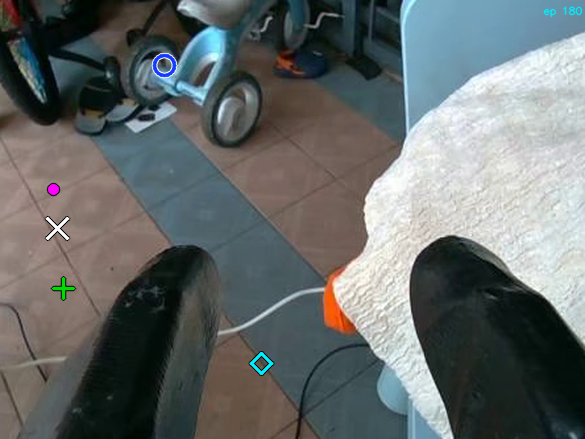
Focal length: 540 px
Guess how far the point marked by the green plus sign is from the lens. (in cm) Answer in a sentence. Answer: The picture puts the point marked by the green plus sign at a depth of 101.8cm.
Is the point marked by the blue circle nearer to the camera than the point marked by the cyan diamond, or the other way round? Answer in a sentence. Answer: In the comparison between the point marked by the cyan diamond and the point marked by the blue circle, the closer to the camera is the point marked by the cyan diamond.
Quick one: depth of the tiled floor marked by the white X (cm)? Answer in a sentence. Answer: The range from the camera to the tiled floor marked by the white X is 111.1cm.
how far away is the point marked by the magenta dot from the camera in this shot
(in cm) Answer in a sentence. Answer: The point marked by the magenta dot lies at roughly 118.6cm from the camera.
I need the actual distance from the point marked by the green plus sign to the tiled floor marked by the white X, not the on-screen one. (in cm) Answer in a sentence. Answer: The point marked by the green plus sign and the tiled floor marked by the white X sit about 15.5cm from each other.
